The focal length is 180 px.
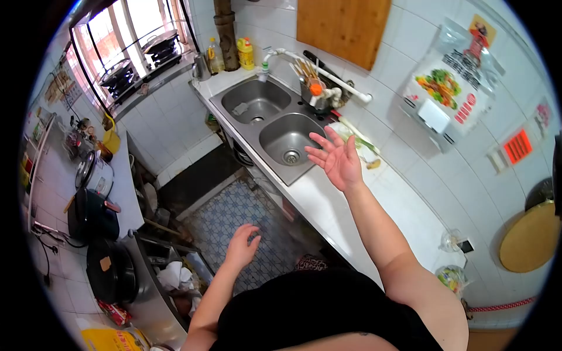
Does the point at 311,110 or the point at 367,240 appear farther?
the point at 311,110

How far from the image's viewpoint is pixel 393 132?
2.124 ft

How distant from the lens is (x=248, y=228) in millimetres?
460

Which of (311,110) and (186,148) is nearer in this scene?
(311,110)

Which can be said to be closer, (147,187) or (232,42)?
(232,42)

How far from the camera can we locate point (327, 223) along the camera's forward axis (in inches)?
25.28

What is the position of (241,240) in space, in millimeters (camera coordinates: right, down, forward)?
(-132, 164, 427)

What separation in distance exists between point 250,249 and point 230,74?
44.59 inches

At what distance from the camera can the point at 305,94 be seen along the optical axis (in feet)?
2.651

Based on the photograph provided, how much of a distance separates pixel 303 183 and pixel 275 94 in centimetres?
67.6

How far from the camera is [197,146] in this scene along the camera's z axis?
1.581 m

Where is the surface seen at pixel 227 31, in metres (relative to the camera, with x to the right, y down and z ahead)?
(-0.432, -0.935, 0.833)

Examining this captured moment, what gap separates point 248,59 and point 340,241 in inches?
46.72

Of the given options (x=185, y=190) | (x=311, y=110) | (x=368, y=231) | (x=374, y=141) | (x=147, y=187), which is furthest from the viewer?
(x=185, y=190)

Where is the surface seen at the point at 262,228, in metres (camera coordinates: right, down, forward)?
(-0.243, 0.415, 1.357)

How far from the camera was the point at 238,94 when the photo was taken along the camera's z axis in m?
1.055

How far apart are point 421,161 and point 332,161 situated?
0.485 m

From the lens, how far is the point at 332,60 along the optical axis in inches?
25.83

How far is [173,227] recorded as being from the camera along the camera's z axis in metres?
1.232

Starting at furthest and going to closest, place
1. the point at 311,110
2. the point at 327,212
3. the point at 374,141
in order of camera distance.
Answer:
the point at 311,110 → the point at 374,141 → the point at 327,212

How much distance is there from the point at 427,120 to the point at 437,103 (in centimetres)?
6.2

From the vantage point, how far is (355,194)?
0.366 meters

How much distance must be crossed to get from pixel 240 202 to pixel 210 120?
29.44 inches
